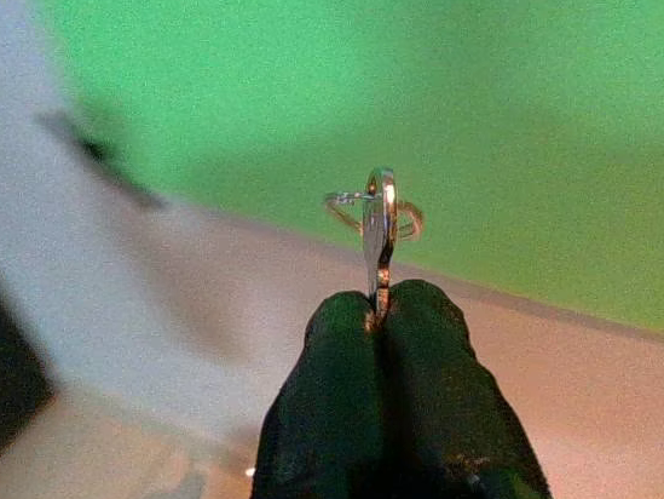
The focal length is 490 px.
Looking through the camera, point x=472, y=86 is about ten inches away.
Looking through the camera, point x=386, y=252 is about four inches away.
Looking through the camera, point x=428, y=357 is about three inches away.
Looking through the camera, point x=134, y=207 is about seventeen inches away.
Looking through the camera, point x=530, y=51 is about nine inches away.
